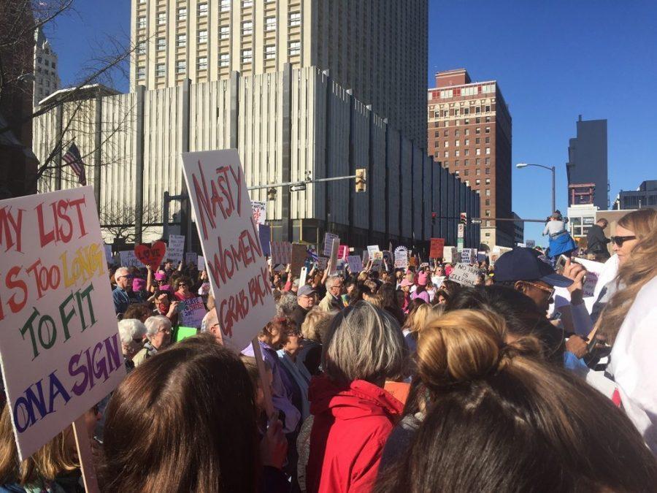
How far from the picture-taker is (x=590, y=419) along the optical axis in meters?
0.96

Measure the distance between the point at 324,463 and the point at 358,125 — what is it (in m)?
48.9

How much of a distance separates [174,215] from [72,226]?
42666 mm

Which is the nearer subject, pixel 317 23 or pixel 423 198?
pixel 317 23

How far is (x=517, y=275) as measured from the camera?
150 inches

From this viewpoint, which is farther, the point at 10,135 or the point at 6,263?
the point at 10,135

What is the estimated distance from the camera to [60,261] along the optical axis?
6.63ft

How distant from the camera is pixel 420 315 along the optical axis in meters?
4.63

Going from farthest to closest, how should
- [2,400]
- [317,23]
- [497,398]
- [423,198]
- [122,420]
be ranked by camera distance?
[423,198] > [317,23] > [2,400] > [122,420] > [497,398]

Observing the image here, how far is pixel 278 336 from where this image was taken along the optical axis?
432 cm

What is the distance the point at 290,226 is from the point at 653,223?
40.0m

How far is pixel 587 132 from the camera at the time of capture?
74.4 metres

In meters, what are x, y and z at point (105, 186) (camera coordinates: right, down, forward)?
(-19.10, -5.13, 46.00)

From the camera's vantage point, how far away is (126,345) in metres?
4.45

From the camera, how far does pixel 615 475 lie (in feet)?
3.05

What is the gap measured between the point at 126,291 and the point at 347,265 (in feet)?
27.3

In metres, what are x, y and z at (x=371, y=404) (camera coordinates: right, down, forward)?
(0.20, 0.72, 2.46)

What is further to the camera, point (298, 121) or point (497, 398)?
point (298, 121)

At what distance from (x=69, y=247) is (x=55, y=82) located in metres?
26.0

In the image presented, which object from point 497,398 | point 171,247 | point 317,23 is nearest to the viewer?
point 497,398

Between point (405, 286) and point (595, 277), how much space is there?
243 inches

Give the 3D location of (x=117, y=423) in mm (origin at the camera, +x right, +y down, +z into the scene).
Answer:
(-670, 564, 1709)

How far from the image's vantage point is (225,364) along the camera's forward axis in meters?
1.79
